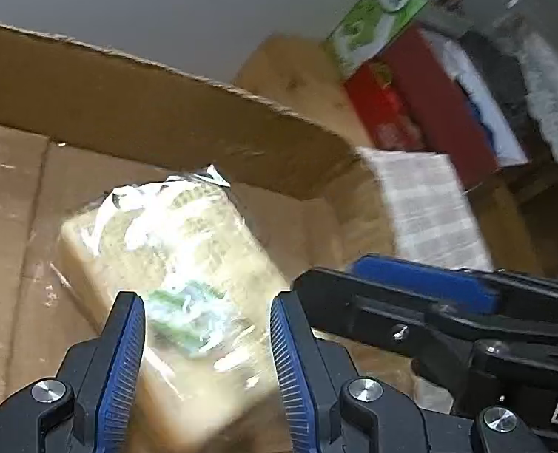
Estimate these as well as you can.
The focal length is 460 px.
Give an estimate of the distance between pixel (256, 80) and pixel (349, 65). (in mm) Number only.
187

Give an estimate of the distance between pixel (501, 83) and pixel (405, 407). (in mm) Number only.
1073

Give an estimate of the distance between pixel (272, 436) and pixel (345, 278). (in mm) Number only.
121

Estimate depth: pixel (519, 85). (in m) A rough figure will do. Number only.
0.99

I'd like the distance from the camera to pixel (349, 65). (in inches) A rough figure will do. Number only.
33

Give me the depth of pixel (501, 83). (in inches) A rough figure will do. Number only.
37

